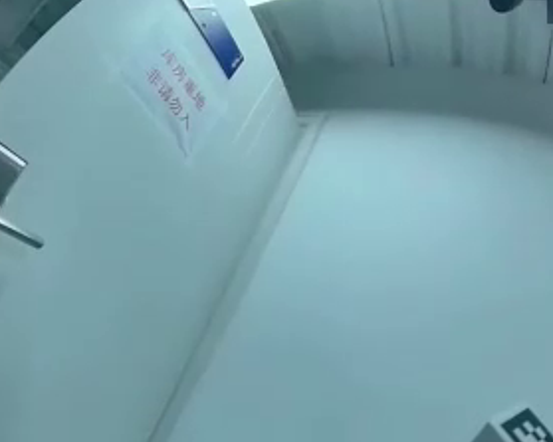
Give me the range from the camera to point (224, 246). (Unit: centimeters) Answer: Looks like 103.9 cm.
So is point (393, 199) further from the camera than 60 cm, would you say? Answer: yep
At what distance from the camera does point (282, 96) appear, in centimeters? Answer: Point (282, 96) sits about 125.2 cm away.
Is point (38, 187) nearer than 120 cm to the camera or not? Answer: yep
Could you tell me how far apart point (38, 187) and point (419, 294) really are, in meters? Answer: Close to 1.034 m.
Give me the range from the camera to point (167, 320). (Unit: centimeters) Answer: Close to 82.6 cm.
